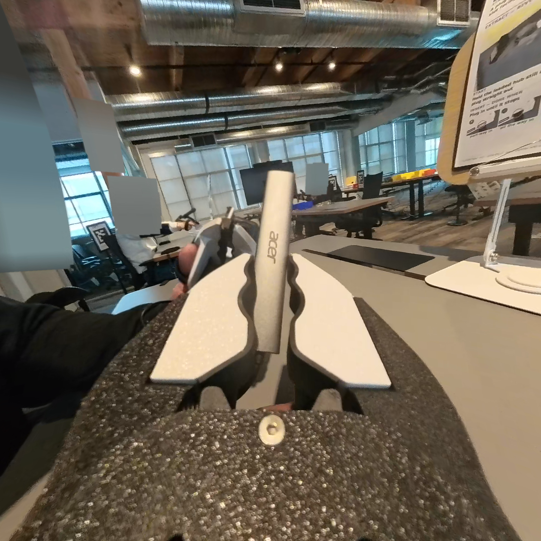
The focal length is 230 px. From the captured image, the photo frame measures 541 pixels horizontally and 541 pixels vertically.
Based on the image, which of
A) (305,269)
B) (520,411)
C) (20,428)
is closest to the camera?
(305,269)

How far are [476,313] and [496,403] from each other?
0.141 metres

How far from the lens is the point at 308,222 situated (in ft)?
10.362

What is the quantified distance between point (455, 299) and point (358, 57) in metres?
5.774

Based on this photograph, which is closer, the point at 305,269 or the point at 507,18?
the point at 305,269

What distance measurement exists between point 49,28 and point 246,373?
3.678 metres

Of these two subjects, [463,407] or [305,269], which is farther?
[463,407]

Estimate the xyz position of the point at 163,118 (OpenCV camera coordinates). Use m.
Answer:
(-2.176, -3.098, 4.618)

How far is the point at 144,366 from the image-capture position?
2.54 inches

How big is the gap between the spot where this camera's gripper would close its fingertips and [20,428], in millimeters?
378

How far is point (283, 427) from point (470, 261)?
0.519m

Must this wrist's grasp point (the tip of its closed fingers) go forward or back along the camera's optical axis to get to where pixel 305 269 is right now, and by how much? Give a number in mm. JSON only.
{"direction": "back", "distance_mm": 35}

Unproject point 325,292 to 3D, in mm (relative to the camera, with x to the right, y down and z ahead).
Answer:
(23, 9, 94)

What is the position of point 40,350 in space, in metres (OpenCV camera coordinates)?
(-0.291, 0.102, 0.287)

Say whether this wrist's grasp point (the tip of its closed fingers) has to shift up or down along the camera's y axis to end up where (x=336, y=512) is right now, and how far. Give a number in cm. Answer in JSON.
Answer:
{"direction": "down", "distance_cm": 5.1}

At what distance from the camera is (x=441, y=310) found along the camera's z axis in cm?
30.6

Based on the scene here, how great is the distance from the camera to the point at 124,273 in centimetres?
327.8

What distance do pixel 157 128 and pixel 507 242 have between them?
19.414 ft

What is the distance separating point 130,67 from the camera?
130.68 inches

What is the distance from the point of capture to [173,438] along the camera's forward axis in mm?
47

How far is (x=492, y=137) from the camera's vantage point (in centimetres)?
34.7

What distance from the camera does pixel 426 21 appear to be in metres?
2.922

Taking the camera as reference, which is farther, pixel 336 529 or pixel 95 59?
pixel 95 59

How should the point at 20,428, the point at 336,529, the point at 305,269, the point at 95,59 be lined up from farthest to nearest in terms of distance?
the point at 95,59, the point at 20,428, the point at 305,269, the point at 336,529

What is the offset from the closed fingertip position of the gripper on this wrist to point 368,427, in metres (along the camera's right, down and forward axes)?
(0.022, 0.045, -0.094)

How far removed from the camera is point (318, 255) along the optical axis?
2.219 ft

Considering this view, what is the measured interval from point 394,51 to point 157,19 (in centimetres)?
448.7
